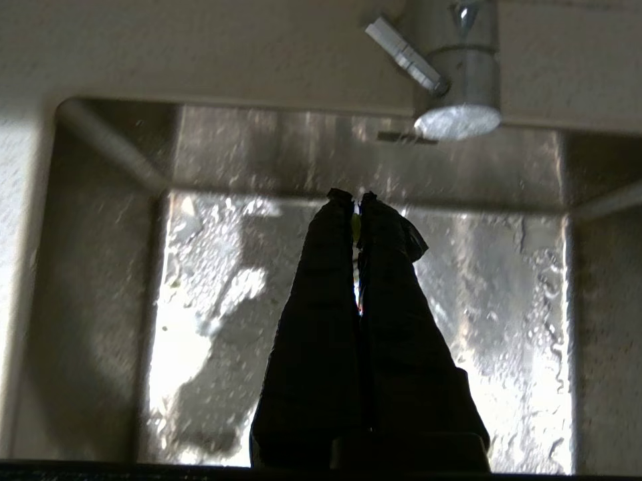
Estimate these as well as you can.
Q: Could you work out the distance between the surface at column 223, row 57 and the curved tap at column 459, row 80? Use a full sentence.
A: The estimated distance from the curved tap at column 459, row 80 to the surface at column 223, row 57 is 6.3 inches.
Q: Could you work out the distance between the steel sink at column 108, row 200 and the surface at column 528, row 21? Use a full sentence.
A: The estimated distance from the surface at column 528, row 21 to the steel sink at column 108, row 200 is 13.7 inches.
Q: Could you work out the distance between the surface at column 208, row 95 and the surface at column 127, row 120? Use a full sentence.
A: The estimated distance from the surface at column 127, row 120 to the surface at column 208, row 95 is 3.1 inches.
Q: Could you work out the distance between the surface at column 399, row 115 and the surface at column 350, row 122? Use a full sentence.
A: The estimated distance from the surface at column 350, row 122 to the surface at column 399, row 115 is 1.4 inches.
Q: What's the distance to the steel sink at column 108, row 200 from the camera position? Use a full sentence.
A: The steel sink at column 108, row 200 lies at roughly 14.4 inches from the camera.
Q: Estimate depth: the curved tap at column 459, row 80. Use a full sentence.
A: From the look of it, the curved tap at column 459, row 80 is 8.5 inches from the camera.
Q: Determine whether the surface at column 223, row 57 is positioned at a distance of less than 5 inches from the camera. Yes or no?
A: No.
Q: What's the distance from my viewpoint to the surface at column 208, row 95? Use a full sentence.
A: The surface at column 208, row 95 sits 11.4 inches from the camera.
